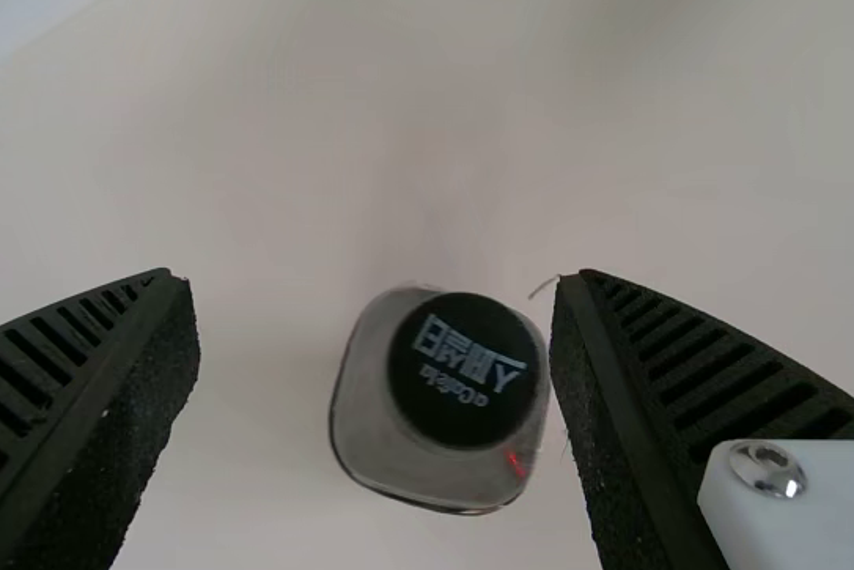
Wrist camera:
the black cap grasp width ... 36 mm
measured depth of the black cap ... 148 mm
